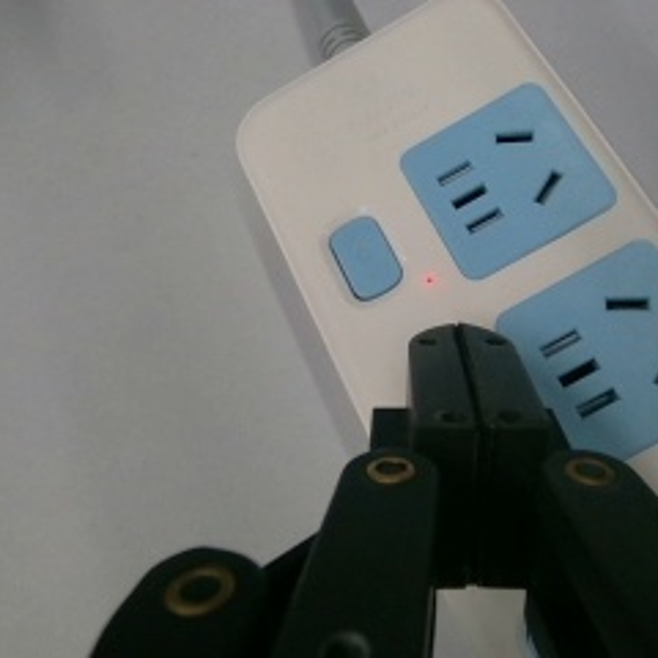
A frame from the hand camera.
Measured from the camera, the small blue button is 5 inches away.
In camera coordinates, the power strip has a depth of 5 inches.
